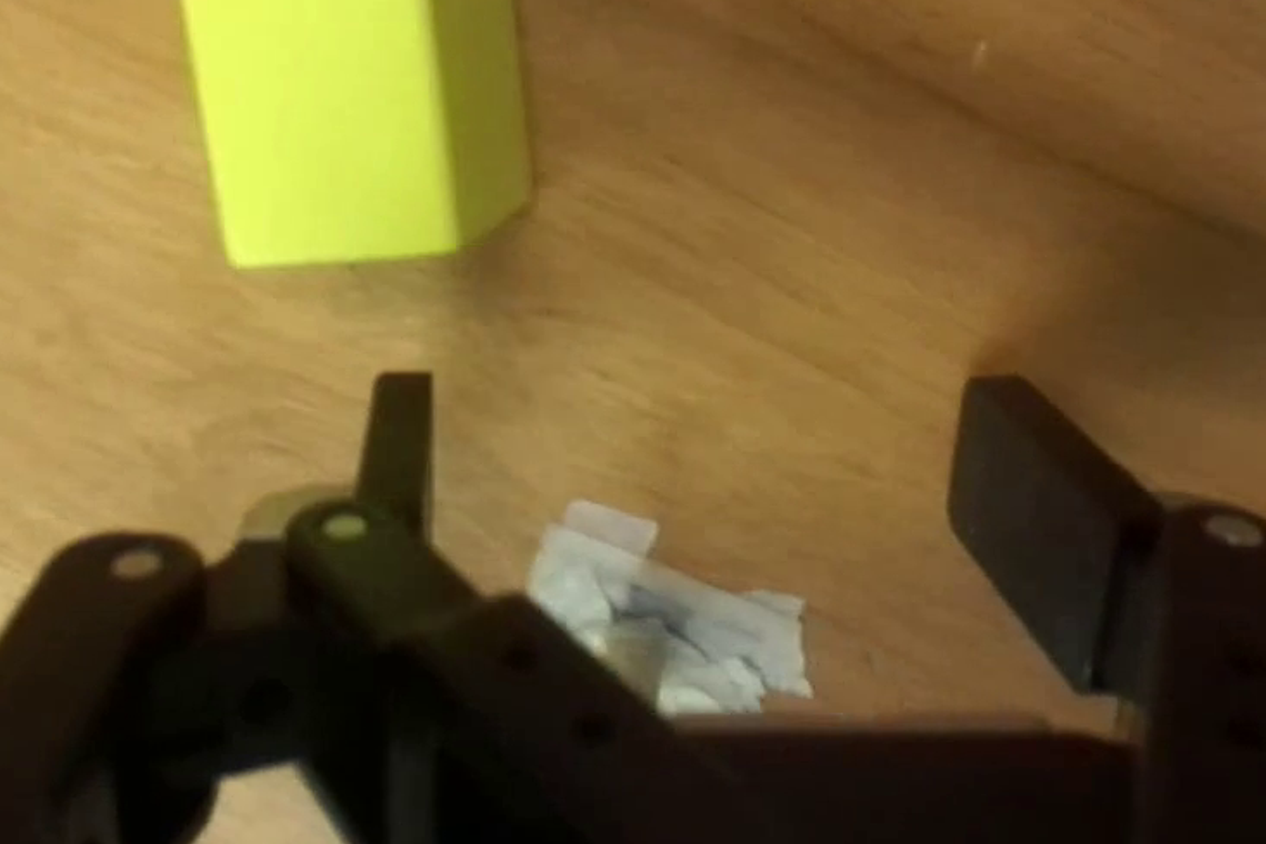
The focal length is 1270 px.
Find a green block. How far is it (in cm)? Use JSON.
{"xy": [353, 45], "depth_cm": 13.7}
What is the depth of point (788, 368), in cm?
16.7
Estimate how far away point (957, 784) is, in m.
0.090
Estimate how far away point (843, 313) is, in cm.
16.4
